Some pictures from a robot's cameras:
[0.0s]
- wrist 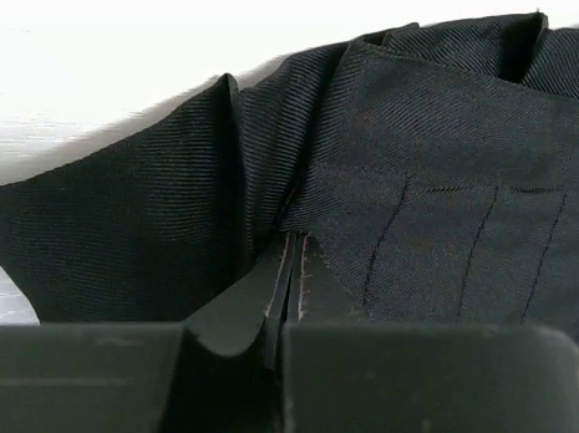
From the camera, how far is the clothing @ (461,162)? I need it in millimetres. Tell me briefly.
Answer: Depth: 168 mm.
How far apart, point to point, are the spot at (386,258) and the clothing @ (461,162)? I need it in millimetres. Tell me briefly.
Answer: They're about 43 mm apart.
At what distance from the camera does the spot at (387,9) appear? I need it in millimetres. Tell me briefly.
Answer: Roughly 136 mm from the viewpoint.
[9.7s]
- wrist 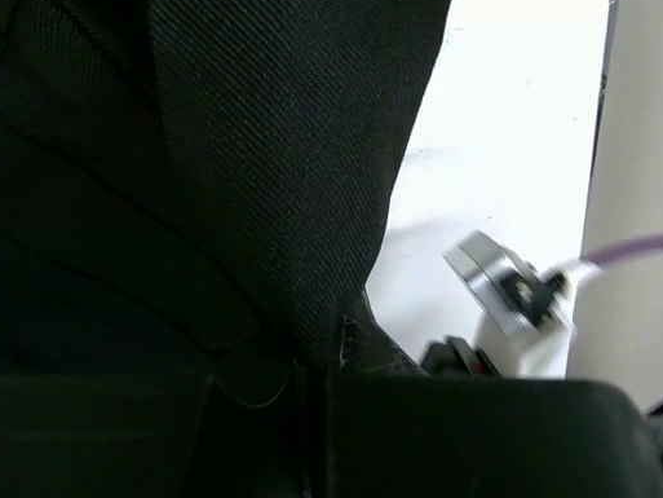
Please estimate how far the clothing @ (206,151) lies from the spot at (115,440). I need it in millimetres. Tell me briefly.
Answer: About 71 mm, straight-line.
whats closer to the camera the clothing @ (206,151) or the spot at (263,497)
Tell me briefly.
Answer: The spot at (263,497) is closer.
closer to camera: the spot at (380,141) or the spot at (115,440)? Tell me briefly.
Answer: That's the spot at (115,440).
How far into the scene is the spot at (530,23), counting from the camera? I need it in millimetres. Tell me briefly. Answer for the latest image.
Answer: Looks like 432 mm.
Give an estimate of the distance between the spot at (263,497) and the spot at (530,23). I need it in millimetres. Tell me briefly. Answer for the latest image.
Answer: Around 470 mm, point to point.
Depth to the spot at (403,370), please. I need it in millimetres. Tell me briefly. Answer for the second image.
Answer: Roughly 81 mm.
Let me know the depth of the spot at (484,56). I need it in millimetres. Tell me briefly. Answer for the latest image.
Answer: 405 mm, roughly.
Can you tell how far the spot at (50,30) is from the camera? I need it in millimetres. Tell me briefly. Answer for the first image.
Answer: Roughly 98 mm.
